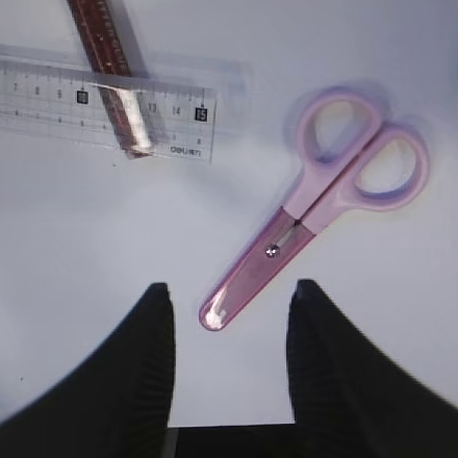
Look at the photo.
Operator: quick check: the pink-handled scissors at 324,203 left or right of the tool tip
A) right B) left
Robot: A) right
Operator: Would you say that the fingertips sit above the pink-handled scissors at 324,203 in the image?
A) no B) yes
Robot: A) no
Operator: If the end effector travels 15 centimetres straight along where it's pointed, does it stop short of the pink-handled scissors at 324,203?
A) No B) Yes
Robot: A) No
